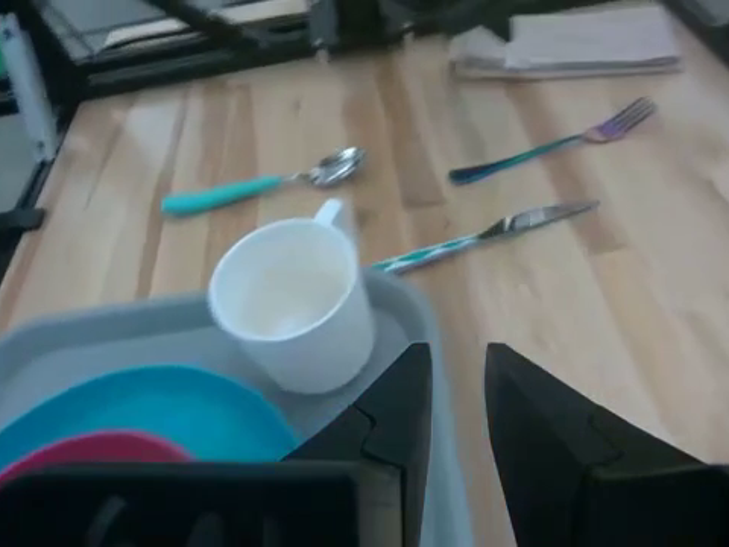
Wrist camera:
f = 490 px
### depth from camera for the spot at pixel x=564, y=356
Somewhere near 12.8 inches.

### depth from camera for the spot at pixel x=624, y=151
Somewhere near 16.9 inches.

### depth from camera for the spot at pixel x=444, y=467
Somewhere near 11.0 inches.

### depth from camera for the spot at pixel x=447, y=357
Somewhere near 13.4 inches.

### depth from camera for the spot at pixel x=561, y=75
Somewhere near 20.1 inches.

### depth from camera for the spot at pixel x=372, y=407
Somewhere near 2.9 inches.

